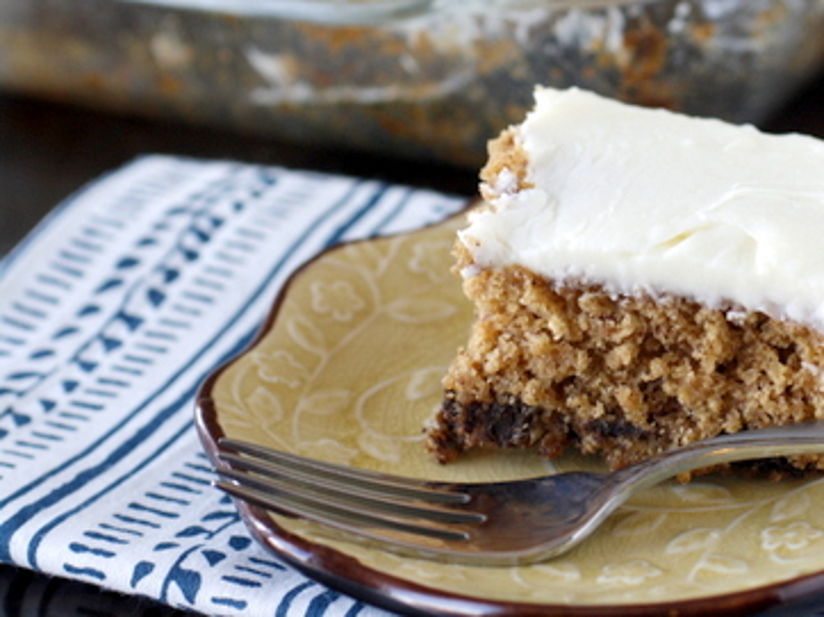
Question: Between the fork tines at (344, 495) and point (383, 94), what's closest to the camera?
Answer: The fork tines at (344, 495)

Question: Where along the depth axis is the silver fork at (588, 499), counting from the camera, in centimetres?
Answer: 40.8 centimetres

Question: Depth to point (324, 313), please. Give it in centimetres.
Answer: 46.8 centimetres

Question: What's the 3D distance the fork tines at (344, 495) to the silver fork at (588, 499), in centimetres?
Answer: 3.9 centimetres

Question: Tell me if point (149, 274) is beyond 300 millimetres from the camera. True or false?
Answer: True

